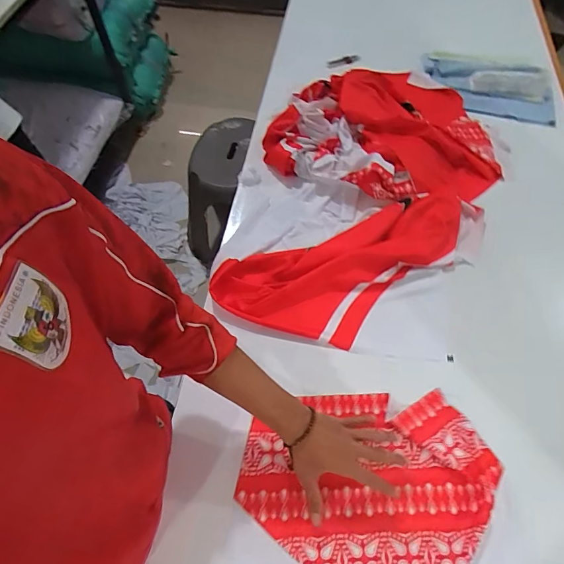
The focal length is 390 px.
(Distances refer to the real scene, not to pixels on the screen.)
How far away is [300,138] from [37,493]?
0.81 m

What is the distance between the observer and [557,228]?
0.91 m

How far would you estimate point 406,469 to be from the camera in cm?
59.0

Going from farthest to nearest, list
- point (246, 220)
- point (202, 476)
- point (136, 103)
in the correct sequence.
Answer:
point (136, 103) > point (246, 220) > point (202, 476)

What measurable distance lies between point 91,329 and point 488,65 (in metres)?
1.15

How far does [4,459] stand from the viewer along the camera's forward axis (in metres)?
0.23

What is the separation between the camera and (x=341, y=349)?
2.233 feet

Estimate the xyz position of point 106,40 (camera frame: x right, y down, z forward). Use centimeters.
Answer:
(-87.5, -120.9, 194.1)

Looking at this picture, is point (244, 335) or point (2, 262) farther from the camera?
point (244, 335)

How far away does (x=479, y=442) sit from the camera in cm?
60.1

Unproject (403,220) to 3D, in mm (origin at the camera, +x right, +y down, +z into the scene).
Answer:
(236, -119, 756)

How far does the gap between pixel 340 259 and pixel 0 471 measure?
1.974 ft

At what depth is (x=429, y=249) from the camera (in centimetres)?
74.9

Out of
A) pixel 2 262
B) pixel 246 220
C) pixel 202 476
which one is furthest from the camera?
pixel 246 220

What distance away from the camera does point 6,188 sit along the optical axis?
251 mm

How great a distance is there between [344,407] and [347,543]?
185 millimetres

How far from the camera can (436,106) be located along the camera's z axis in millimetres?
991

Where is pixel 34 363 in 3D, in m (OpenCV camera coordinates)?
(-0.158, 0.052, 0.247)

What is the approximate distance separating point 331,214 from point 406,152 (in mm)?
221

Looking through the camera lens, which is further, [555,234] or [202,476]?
[555,234]

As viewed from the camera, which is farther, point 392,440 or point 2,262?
point 392,440

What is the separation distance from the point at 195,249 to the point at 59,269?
4.700 feet

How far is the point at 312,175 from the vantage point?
84.9 centimetres
